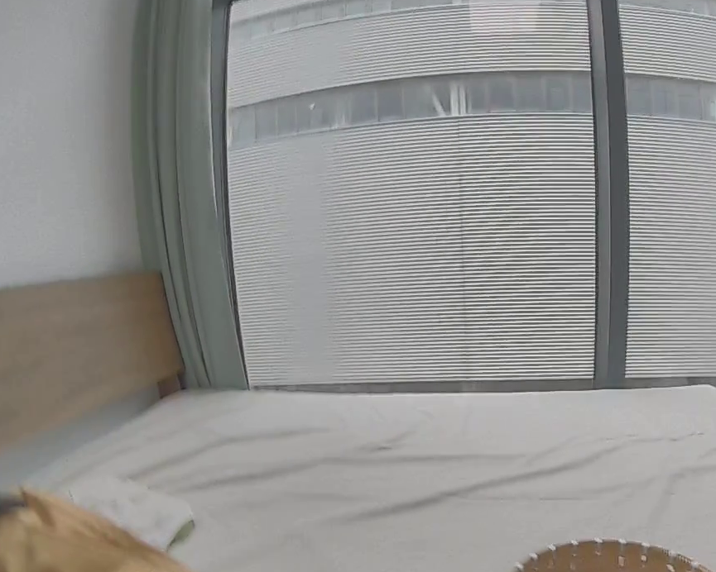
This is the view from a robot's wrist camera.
I wonder if the surface at (314, 18) is further away from the camera than the surface at (156, 518).
yes

How much distance separates the camera from the surface at (402, 192) (meters)? A rough figure will do.
1.5m

How far into the scene is the surface at (175, 332), counting from the camera (meters)? A rough figure will do.
1.7m

Find the depth of the surface at (137, 374). [meters] A rough figure will do.
1.5m

What's the as-the-crow-flies distance from the surface at (314, 18) to the surface at (402, 192) (meters)? A rough figure will do.
0.8m

